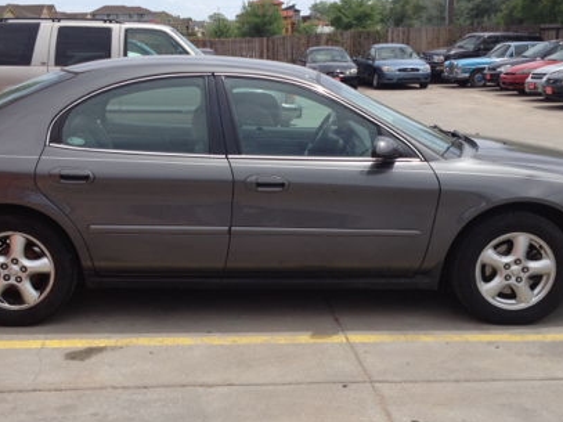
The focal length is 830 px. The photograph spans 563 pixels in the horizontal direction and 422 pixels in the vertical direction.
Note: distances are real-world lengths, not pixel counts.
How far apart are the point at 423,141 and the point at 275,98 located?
3.08 feet

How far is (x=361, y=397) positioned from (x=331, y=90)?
191cm

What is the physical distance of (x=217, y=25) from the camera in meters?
59.9

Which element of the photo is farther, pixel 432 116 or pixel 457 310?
pixel 432 116

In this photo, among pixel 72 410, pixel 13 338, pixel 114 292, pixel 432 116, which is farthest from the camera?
pixel 432 116

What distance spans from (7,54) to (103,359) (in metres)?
7.03

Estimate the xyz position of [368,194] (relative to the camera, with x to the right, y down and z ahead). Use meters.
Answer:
(0.50, -0.10, 4.84)

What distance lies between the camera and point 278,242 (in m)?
4.81

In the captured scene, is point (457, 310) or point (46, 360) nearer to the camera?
point (46, 360)

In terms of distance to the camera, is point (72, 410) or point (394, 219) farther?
point (394, 219)

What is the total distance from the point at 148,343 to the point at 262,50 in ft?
118

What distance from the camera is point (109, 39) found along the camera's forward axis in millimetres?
10422

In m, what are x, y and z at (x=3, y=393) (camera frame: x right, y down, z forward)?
(-1.37, 0.90, 3.98)

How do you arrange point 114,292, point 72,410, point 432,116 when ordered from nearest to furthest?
point 72,410 < point 114,292 < point 432,116

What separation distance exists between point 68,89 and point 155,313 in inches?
58.5

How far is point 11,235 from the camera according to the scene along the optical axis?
4.69m

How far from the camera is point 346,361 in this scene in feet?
14.7

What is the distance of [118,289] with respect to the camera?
5.68m

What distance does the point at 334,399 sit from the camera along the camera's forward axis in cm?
401

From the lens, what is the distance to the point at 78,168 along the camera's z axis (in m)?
4.68

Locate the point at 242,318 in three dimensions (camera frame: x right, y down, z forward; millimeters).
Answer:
(-242, 673, 5124)

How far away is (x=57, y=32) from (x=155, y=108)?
617 cm

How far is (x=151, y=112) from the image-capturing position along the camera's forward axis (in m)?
4.85
